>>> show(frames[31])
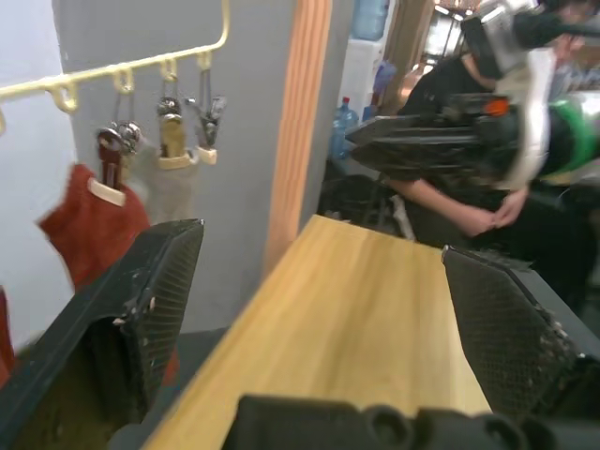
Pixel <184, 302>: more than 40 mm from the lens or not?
Yes.
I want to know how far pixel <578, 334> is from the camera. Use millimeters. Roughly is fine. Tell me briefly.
Approximately 64 mm.
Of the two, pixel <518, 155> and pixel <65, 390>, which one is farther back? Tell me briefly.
Pixel <518, 155> sits farther back.
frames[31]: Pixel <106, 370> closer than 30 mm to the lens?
No.
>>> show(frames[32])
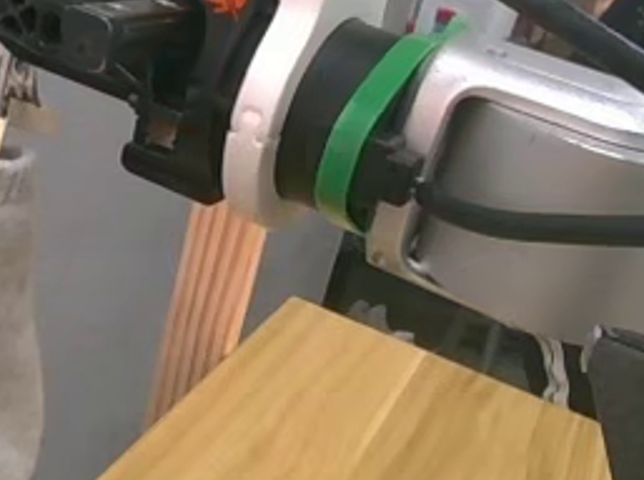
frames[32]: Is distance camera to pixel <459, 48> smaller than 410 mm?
Yes.
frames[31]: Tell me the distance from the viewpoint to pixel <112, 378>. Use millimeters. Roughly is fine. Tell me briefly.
Pixel <112, 378> sits about 64 mm away.
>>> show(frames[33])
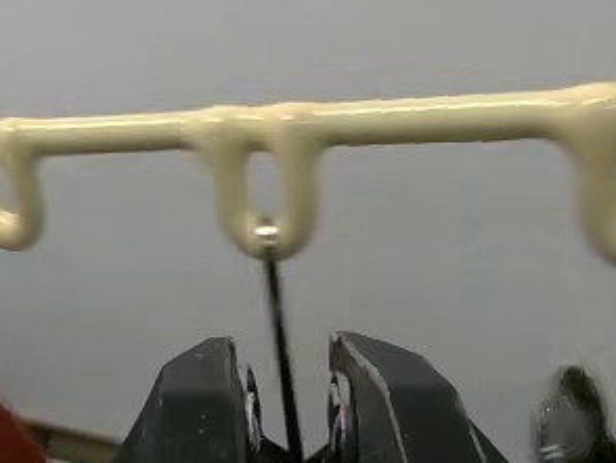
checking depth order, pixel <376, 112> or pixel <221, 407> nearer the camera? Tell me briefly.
That's pixel <221, 407>.
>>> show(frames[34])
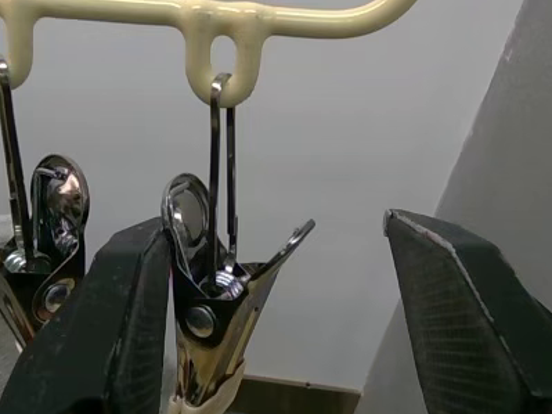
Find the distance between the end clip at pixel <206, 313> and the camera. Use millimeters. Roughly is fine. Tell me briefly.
The depth is 105 mm.
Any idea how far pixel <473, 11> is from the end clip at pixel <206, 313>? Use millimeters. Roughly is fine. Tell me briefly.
Looks like 562 mm.
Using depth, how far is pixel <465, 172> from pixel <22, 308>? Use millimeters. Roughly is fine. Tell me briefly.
roughly 603 mm
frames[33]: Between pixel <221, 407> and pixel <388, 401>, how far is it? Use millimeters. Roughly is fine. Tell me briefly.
That's roughly 17 mm.
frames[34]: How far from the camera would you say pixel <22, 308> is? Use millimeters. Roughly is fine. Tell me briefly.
Maybe 100 mm.
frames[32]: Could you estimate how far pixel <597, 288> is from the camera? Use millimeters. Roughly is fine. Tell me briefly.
The camera is 212 mm from pixel <597, 288>.
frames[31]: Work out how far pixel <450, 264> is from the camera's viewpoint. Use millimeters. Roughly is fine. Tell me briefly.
About 106 mm.
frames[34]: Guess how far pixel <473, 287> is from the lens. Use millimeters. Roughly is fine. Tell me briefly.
Somewhere near 76 mm.
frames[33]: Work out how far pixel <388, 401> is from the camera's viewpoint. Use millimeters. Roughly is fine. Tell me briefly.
Roughly 81 mm from the viewpoint.
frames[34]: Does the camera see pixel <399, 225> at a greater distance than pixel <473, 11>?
No.
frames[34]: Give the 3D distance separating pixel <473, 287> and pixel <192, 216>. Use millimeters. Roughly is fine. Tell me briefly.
They're about 52 mm apart.
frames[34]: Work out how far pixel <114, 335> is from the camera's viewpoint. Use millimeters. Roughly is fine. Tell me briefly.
Roughly 67 mm from the viewpoint.
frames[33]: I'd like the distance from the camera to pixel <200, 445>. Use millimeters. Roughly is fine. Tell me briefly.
It's about 72 mm away.
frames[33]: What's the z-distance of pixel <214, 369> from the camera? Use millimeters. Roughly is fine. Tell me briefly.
Its depth is about 82 mm.
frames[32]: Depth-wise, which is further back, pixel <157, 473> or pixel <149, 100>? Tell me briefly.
The more distant is pixel <157, 473>.
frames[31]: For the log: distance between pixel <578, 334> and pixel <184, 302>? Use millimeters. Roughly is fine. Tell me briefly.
approx 81 mm
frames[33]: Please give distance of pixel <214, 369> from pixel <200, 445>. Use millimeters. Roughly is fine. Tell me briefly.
About 12 mm.
